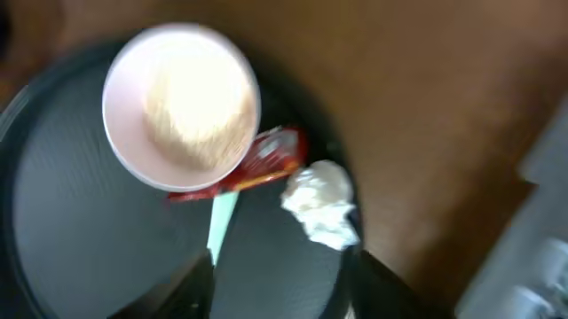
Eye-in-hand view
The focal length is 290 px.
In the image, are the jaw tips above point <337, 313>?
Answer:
yes
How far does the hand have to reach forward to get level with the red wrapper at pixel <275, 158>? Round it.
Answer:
13 cm
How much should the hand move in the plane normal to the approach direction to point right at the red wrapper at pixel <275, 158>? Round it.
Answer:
1 cm to the left, 2 cm down
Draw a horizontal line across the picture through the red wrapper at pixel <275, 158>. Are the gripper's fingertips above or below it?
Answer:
below
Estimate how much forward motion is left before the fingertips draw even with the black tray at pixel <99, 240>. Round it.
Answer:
15 cm
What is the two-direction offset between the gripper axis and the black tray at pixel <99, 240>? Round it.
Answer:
18 cm to the left, 12 cm down
